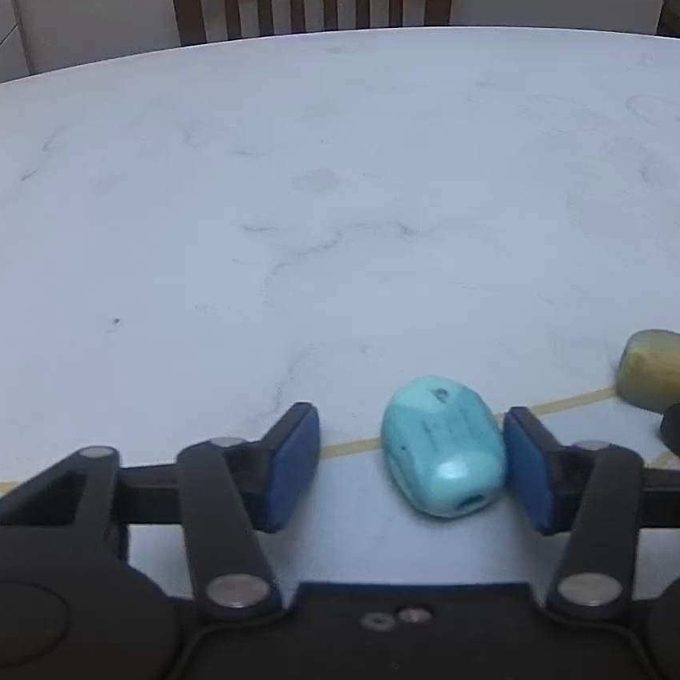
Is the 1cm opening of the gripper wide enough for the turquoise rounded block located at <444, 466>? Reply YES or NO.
NO
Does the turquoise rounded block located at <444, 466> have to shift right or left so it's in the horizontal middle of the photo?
left
